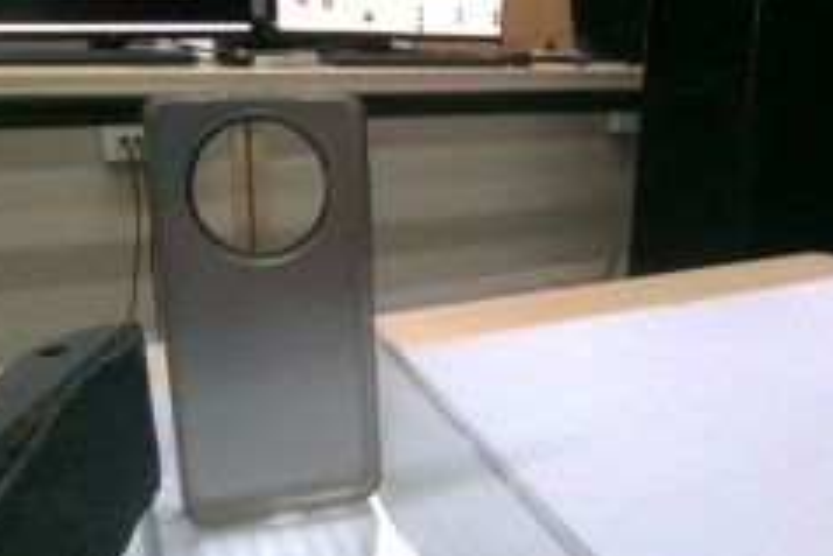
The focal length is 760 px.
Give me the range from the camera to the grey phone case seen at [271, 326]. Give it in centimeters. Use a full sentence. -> From where the picture was taken, the grey phone case seen at [271, 326] is about 29.1 cm away.
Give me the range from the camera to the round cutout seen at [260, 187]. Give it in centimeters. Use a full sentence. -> From where the picture was taken, the round cutout seen at [260, 187] is about 151.6 cm away.
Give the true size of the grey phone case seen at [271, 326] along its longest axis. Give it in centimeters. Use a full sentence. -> The estimate for the length of the grey phone case seen at [271, 326] is 16.4 cm.
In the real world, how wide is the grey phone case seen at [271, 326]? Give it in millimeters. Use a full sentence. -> The physical width of the grey phone case seen at [271, 326] comes out to 77 mm.
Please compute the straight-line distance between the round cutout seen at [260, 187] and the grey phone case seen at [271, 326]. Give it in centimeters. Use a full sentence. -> The distance separating the round cutout seen at [260, 187] and the grey phone case seen at [271, 326] is roughly 128.0 cm.
